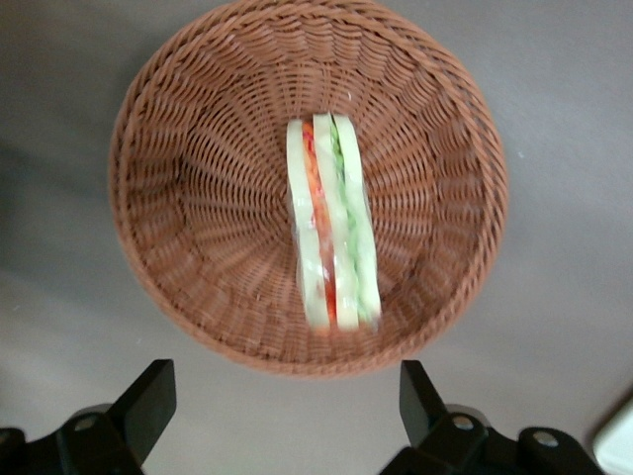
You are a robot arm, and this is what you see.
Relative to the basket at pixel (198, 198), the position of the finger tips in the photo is lower.
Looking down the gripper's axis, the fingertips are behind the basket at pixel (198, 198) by 180 mm.
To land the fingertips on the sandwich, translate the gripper 20 mm to the right, 47 mm up and 91 mm forward.
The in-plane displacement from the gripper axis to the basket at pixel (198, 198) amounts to 91 mm to the left and 62 mm up.
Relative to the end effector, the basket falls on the left.
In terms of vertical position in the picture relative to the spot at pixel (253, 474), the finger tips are further up.
